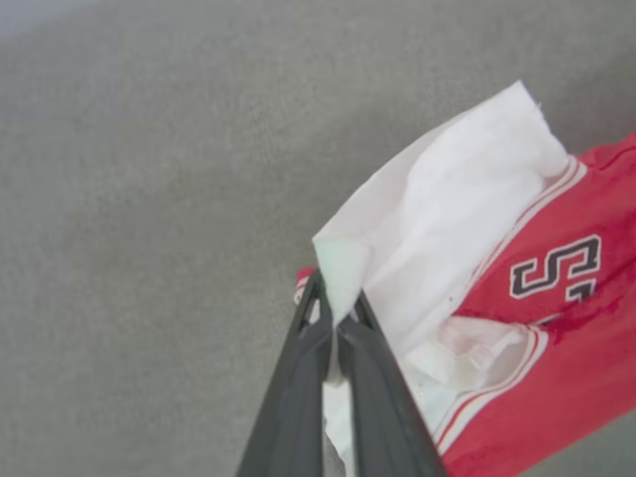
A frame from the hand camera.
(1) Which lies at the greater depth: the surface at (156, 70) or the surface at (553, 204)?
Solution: I'd go with the surface at (156, 70).
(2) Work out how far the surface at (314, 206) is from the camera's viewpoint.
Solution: Around 24.1 centimetres.
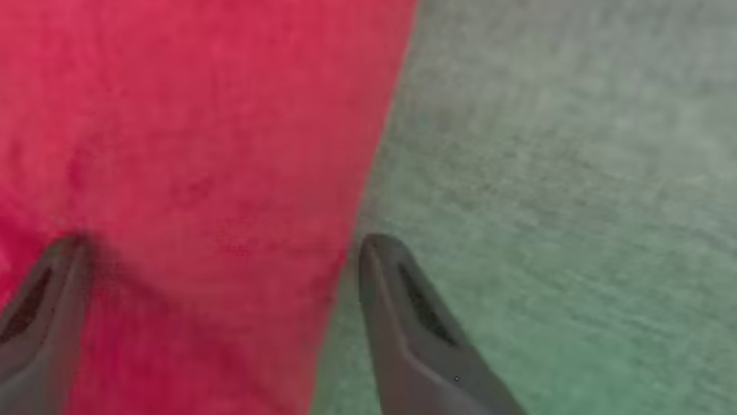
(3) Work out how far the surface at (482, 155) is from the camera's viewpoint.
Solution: Around 10.6 centimetres.
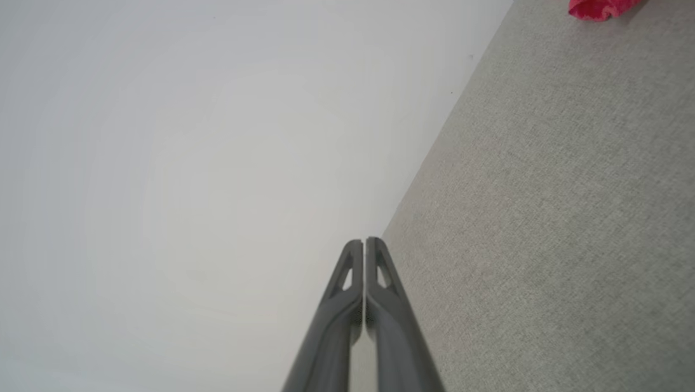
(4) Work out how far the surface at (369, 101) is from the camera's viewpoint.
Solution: Around 57.2 centimetres.
